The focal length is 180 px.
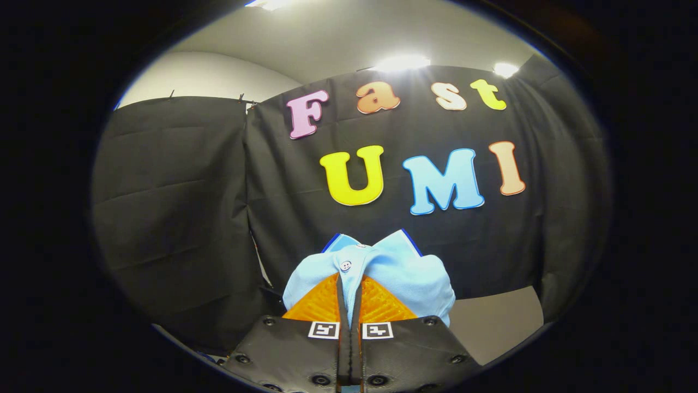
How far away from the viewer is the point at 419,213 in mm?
807

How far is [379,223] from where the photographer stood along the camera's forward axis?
0.870 metres

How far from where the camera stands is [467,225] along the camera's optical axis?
72.6 cm

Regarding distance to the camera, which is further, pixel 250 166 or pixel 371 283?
pixel 250 166

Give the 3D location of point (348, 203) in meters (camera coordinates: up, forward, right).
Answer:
(0.000, 0.902, -0.028)

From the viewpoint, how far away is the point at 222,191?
2.585 feet

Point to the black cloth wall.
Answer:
(180, 218)

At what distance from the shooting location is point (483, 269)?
695 millimetres

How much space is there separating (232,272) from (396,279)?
0.966m

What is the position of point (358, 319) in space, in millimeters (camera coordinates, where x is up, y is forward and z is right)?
(-70, 75, 3)

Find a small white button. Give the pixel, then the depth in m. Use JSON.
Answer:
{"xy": [345, 266], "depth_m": 0.133}

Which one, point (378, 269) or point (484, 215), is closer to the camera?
point (378, 269)

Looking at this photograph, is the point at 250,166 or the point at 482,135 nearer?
the point at 482,135

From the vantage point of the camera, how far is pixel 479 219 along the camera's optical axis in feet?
2.305

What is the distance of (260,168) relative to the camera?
0.912m

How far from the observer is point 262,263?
0.889 m

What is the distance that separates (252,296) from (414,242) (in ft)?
3.094

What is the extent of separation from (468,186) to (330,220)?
2.349ft

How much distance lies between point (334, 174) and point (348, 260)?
2.625 feet
